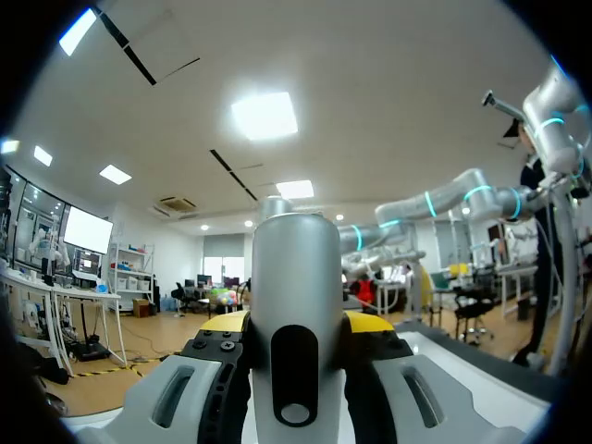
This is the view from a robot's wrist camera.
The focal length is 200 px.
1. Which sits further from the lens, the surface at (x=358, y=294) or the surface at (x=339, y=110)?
The surface at (x=358, y=294)
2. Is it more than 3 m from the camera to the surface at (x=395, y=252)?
No
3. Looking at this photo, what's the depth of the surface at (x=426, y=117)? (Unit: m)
Approximately 1.7 m
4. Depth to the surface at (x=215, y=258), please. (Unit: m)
Approximately 5.5 m
